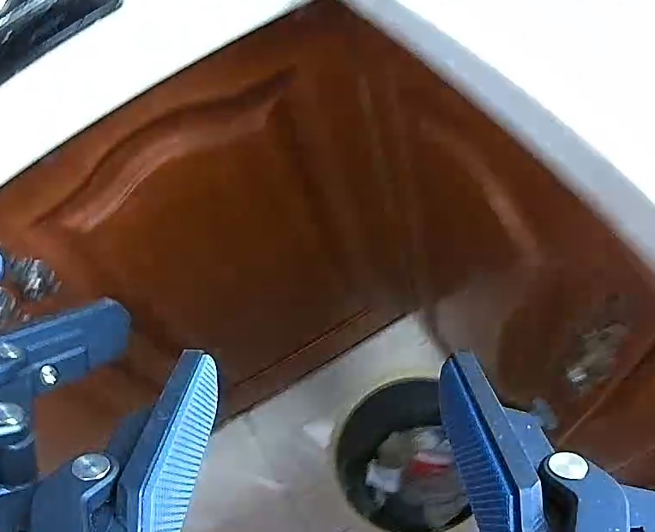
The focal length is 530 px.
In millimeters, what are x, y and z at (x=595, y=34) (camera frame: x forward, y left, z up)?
(294, -179, 151)

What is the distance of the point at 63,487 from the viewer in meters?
0.069

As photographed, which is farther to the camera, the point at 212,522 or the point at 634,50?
the point at 212,522

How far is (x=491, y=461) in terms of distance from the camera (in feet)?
0.278

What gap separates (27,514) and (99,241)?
489 mm

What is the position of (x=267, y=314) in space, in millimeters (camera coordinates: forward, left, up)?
(772, 87, -72)

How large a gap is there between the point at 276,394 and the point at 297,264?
42.0cm

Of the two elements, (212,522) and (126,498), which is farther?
(212,522)

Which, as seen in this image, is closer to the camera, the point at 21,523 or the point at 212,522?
the point at 21,523

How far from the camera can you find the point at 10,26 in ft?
1.417

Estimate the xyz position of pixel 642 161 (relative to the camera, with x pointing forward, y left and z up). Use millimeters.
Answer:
(246, -171, 54)

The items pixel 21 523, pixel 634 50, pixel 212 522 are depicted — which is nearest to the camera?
pixel 21 523

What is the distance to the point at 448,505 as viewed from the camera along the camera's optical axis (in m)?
0.839

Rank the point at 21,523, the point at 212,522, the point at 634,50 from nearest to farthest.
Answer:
the point at 21,523 < the point at 634,50 < the point at 212,522

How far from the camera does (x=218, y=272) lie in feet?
2.107

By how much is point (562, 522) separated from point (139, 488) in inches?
2.63

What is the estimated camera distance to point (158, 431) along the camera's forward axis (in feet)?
0.285

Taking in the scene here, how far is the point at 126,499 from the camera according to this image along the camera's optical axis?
71 millimetres

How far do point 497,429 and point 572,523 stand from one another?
1.05 inches

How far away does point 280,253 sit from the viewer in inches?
26.30

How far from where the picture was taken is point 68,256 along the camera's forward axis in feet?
1.650

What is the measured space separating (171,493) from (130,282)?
21.09 inches

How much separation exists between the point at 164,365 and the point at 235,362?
13.2 cm
